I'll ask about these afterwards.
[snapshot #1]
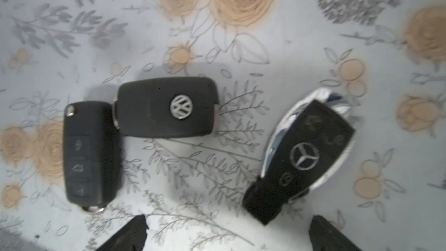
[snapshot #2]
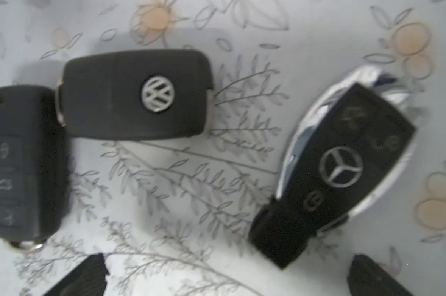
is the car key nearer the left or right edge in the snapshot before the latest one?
Left.
